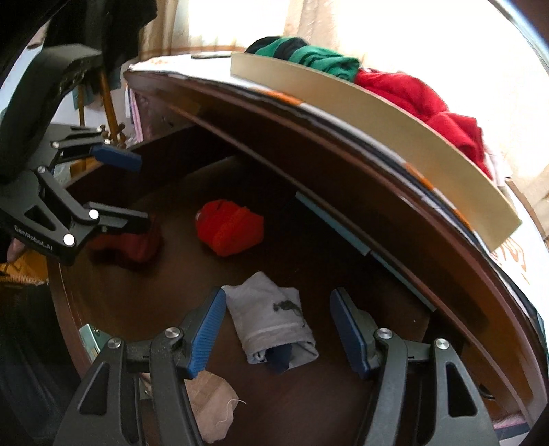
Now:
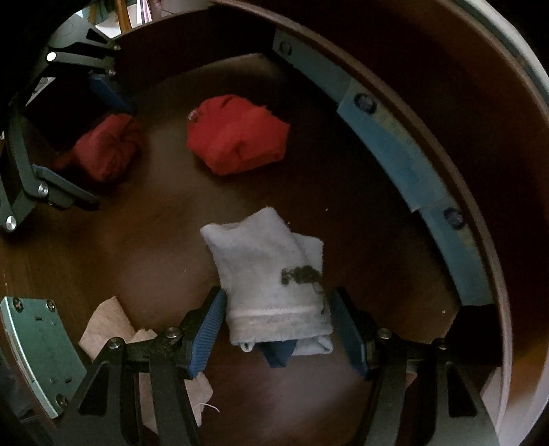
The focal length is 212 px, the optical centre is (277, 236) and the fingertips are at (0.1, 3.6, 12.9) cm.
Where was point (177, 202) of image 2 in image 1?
[195, 276]
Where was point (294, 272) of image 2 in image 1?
[281, 304]
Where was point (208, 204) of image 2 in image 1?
[217, 276]
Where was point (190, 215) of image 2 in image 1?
[205, 284]
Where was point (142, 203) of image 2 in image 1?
[169, 277]
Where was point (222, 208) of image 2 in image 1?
[227, 278]
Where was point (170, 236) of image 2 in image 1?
[192, 297]
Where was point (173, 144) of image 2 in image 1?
[185, 237]
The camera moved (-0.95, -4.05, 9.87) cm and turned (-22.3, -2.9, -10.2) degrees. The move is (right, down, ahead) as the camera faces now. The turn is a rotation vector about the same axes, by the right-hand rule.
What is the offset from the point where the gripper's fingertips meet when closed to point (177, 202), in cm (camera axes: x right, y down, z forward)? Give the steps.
In image 1: (195, 276)
Lens distortion: small
With the camera's turn undone = (195, 276) rotated by (22.3, 2.9, 10.2) degrees = (208, 179)
Parallax in x = 208 − 177 = 31 px
Pixels from centre = 208 − 277 = -69 px
Depth = (focal length × move right − pixels from centre × move ahead) ÷ parallax = (212 × (-0.95) − (-69) × 9.87) ÷ 31 = (-201.4 − (-681.03)) ÷ 31 = 479.63 ÷ 31 = 15.5 cm
Right of the camera ≈ -8.0 cm
Down from the camera ≈ -2.7 cm
Offset = (right, down, depth) − fingertips = (-8.0, -2.7, 15.5) − (0.1, 3.6, 12.9) = (-8.1, -6.3, 2.6) cm
If I closed now, would that point be between the fingertips? no
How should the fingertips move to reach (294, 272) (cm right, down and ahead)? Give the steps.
In image 1: (281, 304)
Lens distortion: small
With the camera's turn undone = (281, 304) rotated by (22.3, 2.9, 10.2) degrees = (287, 220)
Parallax in y = 220 − 272 = -52 px
Pixels from centre = 220 − 236 = -16 px
Depth = (focal length × move down − pixels from centre × move ahead) ÷ parallax = (212 × (-4.05) − (-16) × 9.87) ÷ (-52) = (-858.6 − (-157.92)) ÷ (-52) = -700.68 ÷ (-52) = 13.5 cm
Right of the camera = (x − centre x) × depth ÷ focal length = (294 − 277) × 13.5 ÷ 212 = 1.1 cm
Down from the camera = (y − centre y) × depth ÷ focal length = (272 − 236) × 13.5 ÷ 212 = 2.3 cm
Offset = (right, down, depth) − fingertips = (1.1, 2.3, 13.5) − (0.1, 3.6, 12.9) = (1.0, -1.3, 0.6) cm
If I closed now, would that point be between the fingertips? maybe
